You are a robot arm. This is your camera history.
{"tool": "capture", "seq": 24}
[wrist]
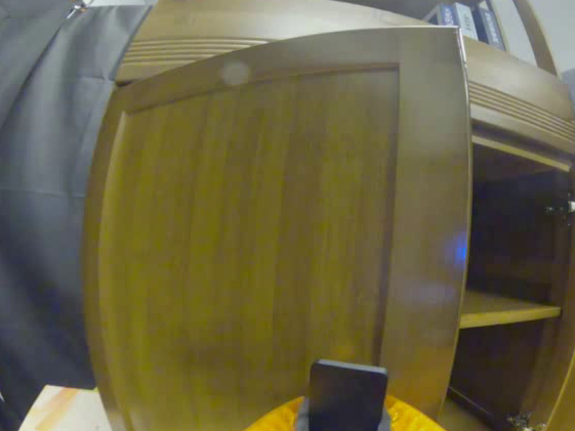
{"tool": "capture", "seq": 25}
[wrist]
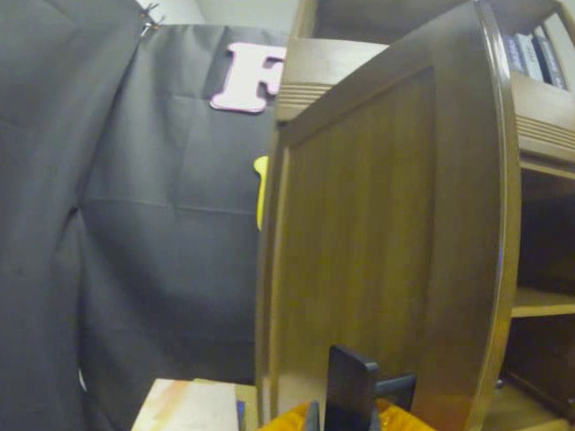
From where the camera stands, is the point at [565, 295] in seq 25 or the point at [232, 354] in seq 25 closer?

point at [565, 295] in seq 25

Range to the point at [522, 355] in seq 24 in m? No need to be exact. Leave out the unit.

0.37

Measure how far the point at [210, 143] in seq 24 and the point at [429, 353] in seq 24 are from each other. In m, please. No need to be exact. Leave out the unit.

0.17

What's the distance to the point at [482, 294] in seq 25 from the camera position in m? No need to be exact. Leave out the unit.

0.12

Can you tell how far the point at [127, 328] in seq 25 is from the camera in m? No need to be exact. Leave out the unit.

0.78

